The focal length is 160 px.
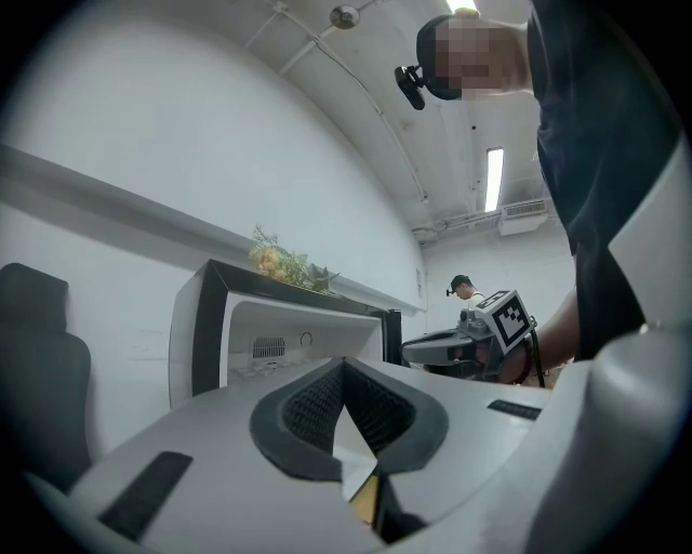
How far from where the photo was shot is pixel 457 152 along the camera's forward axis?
5.196 feet

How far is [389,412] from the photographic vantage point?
6.3 centimetres

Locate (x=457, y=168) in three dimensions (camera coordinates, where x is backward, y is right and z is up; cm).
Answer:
(-180.1, 159.6, 153.5)

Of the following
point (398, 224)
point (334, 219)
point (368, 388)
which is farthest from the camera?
point (398, 224)

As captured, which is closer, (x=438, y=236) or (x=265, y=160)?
(x=265, y=160)

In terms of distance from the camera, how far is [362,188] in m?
1.54

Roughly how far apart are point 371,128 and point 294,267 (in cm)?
195.1

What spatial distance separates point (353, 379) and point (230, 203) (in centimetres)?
75.3

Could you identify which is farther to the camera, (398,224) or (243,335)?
(398,224)

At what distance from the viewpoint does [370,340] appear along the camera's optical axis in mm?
420

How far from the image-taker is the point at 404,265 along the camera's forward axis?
220.8cm

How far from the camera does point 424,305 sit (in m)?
2.85

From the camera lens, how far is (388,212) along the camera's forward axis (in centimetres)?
205.3

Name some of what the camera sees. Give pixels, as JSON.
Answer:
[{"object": "open fridge", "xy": [270, 325]}]

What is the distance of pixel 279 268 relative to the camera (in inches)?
9.73

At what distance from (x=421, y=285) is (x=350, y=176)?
223.4cm

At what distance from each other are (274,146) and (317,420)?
113.4 cm

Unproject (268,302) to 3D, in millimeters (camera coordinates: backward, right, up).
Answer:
(-155, -78, -27)
